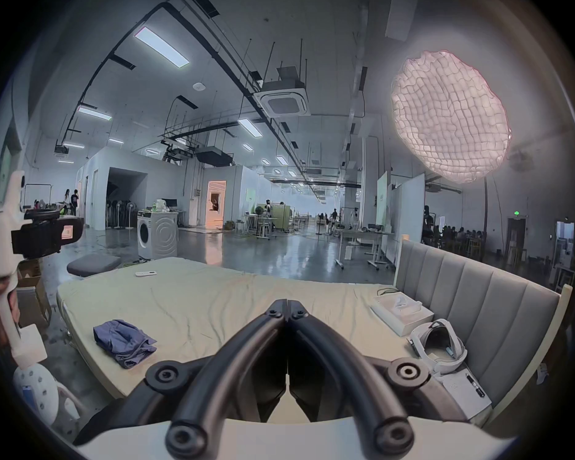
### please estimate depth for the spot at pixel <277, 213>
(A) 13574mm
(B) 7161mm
(B) 7161mm

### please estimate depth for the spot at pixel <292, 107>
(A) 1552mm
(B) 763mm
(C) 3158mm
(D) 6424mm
(C) 3158mm

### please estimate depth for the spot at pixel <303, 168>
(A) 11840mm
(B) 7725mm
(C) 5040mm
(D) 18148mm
(B) 7725mm

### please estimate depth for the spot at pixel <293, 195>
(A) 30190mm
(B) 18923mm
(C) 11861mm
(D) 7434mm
(D) 7434mm

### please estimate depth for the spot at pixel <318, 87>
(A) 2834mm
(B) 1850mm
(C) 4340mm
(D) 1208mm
(C) 4340mm

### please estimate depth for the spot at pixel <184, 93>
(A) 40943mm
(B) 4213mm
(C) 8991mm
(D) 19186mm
(B) 4213mm

